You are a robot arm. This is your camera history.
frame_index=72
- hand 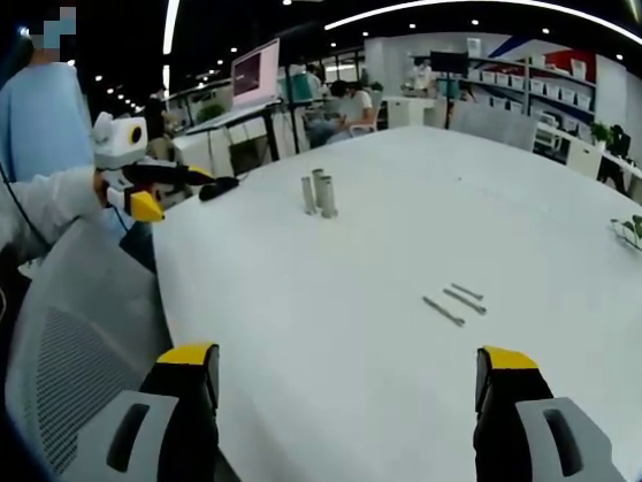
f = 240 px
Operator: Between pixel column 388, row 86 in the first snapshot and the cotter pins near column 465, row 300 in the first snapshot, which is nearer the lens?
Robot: The cotter pins near column 465, row 300 in the first snapshot, I think.
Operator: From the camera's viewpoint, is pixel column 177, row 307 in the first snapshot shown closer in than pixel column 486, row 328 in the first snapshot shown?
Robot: no
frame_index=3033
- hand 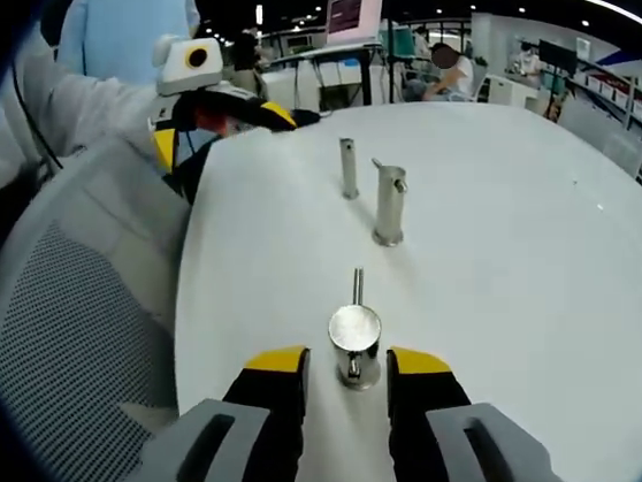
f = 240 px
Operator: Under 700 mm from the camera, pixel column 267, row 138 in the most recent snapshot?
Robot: yes
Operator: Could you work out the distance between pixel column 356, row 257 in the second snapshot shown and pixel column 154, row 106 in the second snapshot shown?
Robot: Looks like 262 mm.
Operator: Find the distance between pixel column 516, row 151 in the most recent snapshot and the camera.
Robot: About 325 mm.
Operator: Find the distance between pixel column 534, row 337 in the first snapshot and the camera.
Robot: Estimated at 156 mm.
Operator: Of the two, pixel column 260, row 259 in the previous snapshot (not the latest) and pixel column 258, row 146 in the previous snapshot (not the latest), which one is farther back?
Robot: Pixel column 258, row 146 in the previous snapshot (not the latest) lies farther out.
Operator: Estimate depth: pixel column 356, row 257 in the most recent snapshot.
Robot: Around 195 mm.
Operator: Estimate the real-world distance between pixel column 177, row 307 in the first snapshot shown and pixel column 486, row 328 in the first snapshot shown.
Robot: Looks like 350 mm.
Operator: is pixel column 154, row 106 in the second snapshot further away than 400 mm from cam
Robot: no
